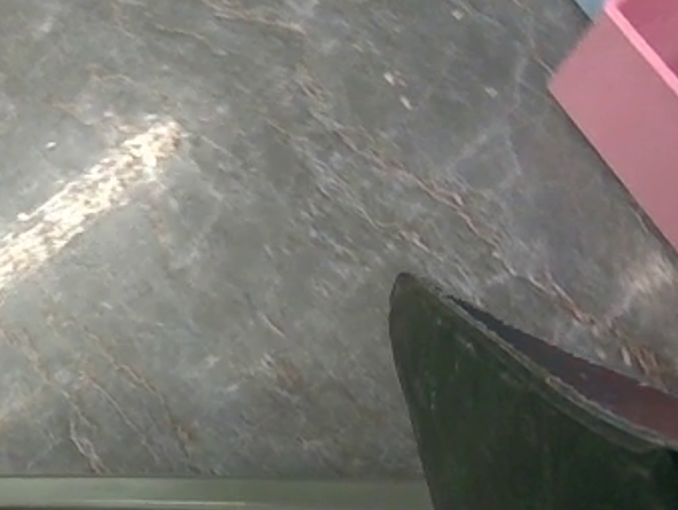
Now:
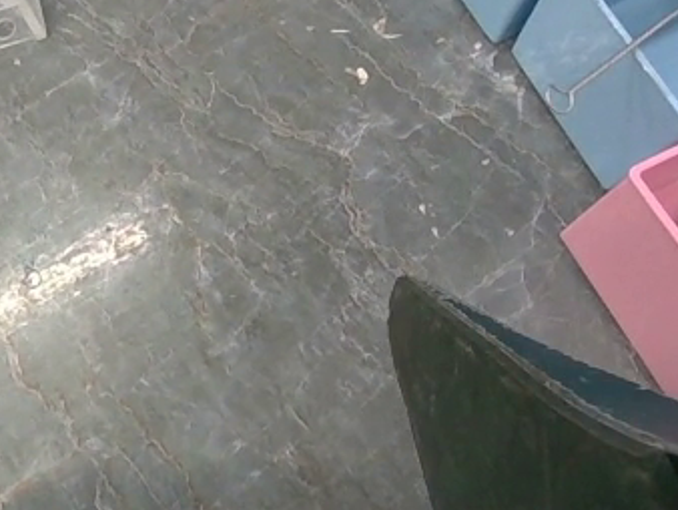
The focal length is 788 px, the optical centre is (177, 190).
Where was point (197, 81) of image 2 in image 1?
out of view
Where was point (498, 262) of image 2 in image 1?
[480, 127]
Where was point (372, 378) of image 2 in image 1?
[347, 273]
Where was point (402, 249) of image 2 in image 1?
[369, 127]
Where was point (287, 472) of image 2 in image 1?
[266, 383]
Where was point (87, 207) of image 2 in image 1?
[26, 127]
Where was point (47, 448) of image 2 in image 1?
[16, 385]
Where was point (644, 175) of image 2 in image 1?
[624, 7]
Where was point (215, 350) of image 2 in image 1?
[177, 263]
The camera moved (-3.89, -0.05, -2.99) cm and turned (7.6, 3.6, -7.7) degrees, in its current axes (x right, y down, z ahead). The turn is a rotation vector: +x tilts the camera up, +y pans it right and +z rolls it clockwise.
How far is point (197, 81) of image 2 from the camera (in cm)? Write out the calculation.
Match in image 1: out of view, so can't triangulate
Depth ≈ 34.8 cm
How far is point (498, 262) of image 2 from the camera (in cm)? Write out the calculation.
Match in image 1: (480, 127)
Lens distortion: small
Without the rotation = (480, 127) rotated by (-7.6, -3.6, 7.7) degrees = (424, 269)
Shift in x = 424 - 498 = -74 px
Pixels from centre = 424 - 177 = 247 px
Depth = (focal length × move right - pixels from centre × move ahead) / shift = (788 × (-3.89) - 247 × (-2.99)) / (-74) = (-3065.32 - (-738.53)) / (-74) = -2326.79 / (-74) = 31.4 cm
